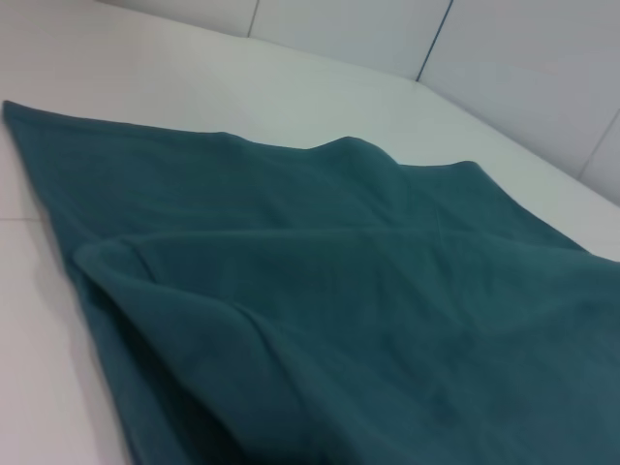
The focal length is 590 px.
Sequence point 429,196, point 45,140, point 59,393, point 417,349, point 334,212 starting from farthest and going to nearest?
1. point 429,196
2. point 334,212
3. point 45,140
4. point 417,349
5. point 59,393

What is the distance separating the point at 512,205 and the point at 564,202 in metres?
0.16

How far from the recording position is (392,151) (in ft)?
2.27

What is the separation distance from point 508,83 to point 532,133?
4.02 inches

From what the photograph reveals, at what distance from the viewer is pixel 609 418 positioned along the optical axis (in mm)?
353

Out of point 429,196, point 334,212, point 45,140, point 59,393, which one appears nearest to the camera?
point 59,393

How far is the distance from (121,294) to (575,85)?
0.88m

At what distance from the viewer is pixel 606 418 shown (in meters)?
0.35

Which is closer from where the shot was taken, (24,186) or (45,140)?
(24,186)

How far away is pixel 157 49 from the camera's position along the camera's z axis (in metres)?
0.71

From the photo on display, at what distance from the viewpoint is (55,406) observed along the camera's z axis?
229 mm

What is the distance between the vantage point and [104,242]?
31.8cm

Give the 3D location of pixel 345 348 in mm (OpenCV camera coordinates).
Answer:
(23, 61, 324)

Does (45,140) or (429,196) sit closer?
(45,140)

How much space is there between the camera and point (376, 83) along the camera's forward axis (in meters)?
1.01

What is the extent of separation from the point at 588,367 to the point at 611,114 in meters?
0.64

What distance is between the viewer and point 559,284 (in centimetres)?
50.7

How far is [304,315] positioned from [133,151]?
196mm

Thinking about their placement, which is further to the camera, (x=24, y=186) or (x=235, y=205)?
(x=235, y=205)

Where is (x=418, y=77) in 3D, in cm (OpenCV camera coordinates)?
(22.9, -31.8, 118.3)

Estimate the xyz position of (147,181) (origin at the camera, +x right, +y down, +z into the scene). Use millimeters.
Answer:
(-107, -38, 408)

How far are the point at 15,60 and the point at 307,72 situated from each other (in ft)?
1.53

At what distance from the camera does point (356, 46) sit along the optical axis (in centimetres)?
106.7
